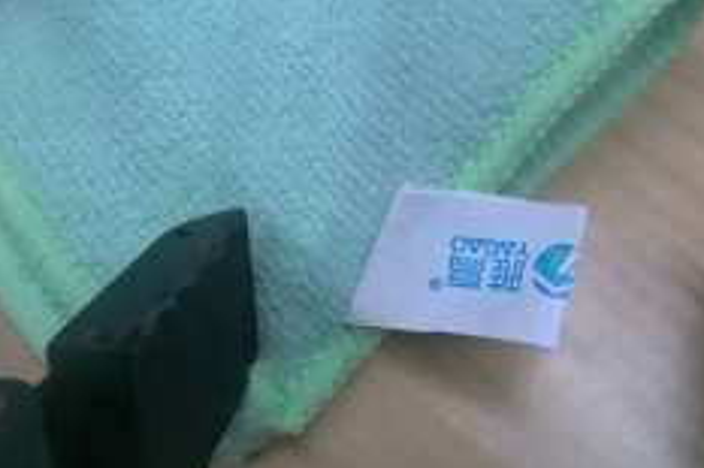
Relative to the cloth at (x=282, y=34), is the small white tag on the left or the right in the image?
Right
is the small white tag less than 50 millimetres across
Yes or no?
Yes
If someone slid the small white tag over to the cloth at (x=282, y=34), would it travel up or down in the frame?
Up
